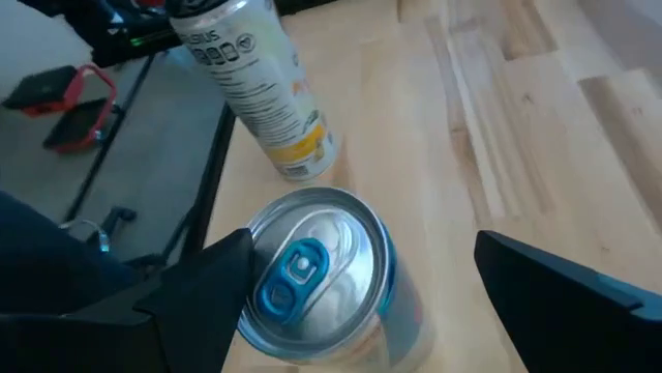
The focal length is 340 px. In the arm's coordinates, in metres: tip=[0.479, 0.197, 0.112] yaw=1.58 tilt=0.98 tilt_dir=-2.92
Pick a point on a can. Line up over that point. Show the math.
Can: at (231, 31)
Spot straight below the gripper: (370, 244)
Offset right in the image ≈ -0.065 m
Offset up in the image ≈ 0.125 m
Image right, in the arm's axes = (cos(yaw), sin(yaw)) = (cos(1.58), sin(1.58)) = (-0.009, 1.000)
Image up, in the arm's axes = (-sin(yaw), cos(yaw)) = (-1.000, -0.009)
Move = offset right · image right + offset up · image up = -0.065 · (-0.009, 1.000) + 0.125 · (-1.000, -0.009) = (-0.124, -0.066) m
New position = tip + move = (0.479, 0.197) + (-0.124, -0.066) = (0.355, 0.131) m
Length of the move = √((-0.124)² + (-0.066)²) = 0.140 m
Already lined up (within 0.02 m)? 0.140 ≥ 0.02, so no
